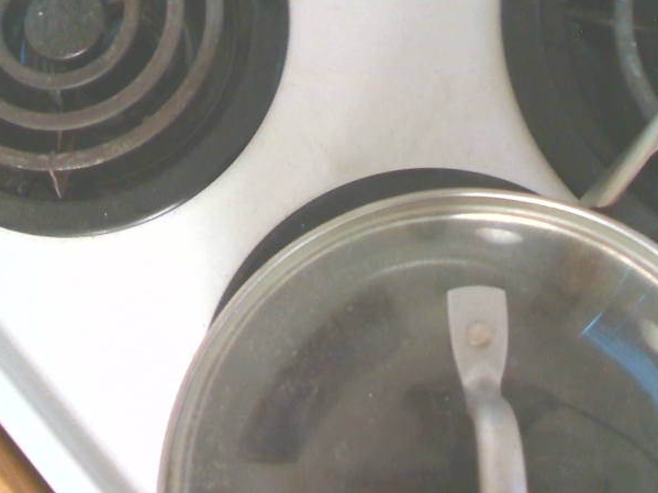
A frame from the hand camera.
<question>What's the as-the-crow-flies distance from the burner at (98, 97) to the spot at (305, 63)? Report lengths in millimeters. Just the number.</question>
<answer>90</answer>
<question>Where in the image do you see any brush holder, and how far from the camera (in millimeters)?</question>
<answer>not in this picture</answer>
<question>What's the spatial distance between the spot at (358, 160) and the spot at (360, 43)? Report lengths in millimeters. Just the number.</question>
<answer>52</answer>
